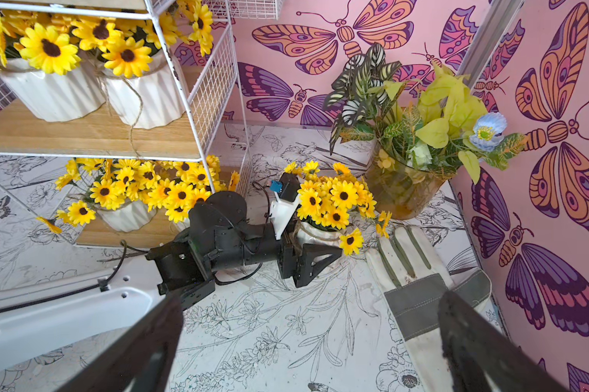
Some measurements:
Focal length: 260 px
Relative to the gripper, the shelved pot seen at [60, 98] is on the left.
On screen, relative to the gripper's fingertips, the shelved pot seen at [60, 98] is higher.
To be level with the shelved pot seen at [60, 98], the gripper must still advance 25.3 centimeters.
